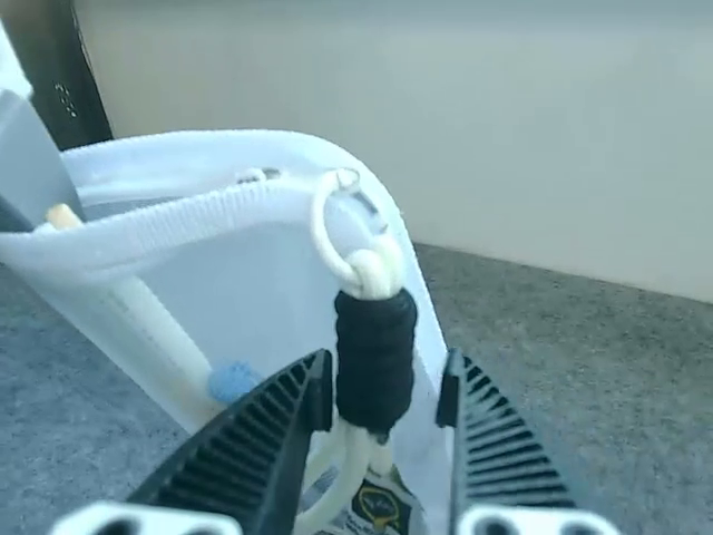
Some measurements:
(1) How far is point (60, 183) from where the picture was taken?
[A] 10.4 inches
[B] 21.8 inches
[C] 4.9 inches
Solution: [C]
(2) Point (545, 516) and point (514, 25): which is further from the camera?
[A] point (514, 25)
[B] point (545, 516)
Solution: [A]
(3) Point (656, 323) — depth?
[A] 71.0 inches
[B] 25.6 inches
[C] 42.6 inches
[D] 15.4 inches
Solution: [D]
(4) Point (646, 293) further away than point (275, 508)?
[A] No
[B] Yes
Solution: [B]
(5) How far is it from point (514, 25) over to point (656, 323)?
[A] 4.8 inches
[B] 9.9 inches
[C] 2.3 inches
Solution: [B]
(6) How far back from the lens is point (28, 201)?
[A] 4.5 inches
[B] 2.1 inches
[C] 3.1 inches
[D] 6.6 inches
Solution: [A]
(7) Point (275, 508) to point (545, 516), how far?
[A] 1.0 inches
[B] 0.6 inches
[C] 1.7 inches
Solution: [C]
